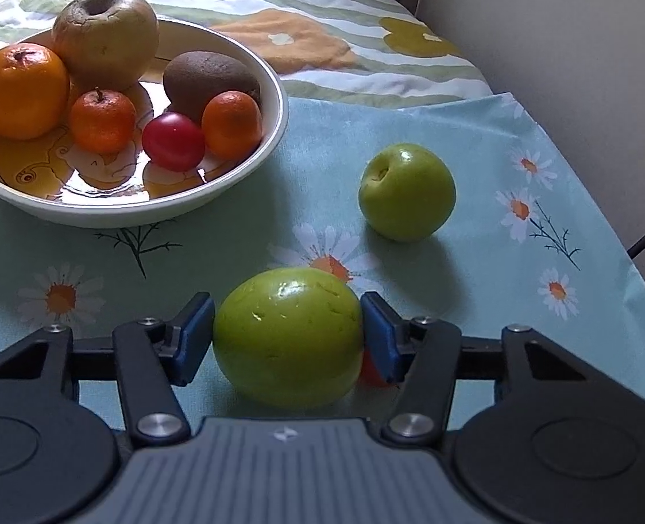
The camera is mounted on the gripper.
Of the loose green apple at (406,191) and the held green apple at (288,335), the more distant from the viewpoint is the loose green apple.
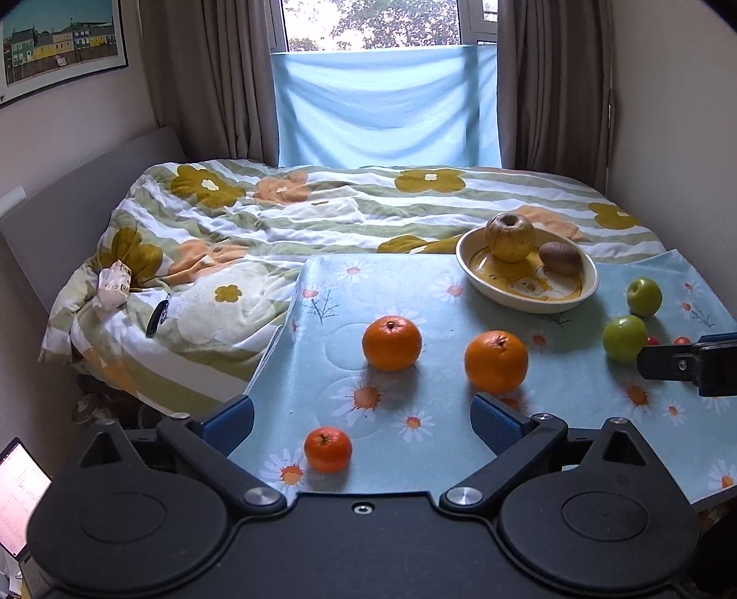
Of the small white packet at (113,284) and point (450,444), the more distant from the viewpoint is the small white packet at (113,284).
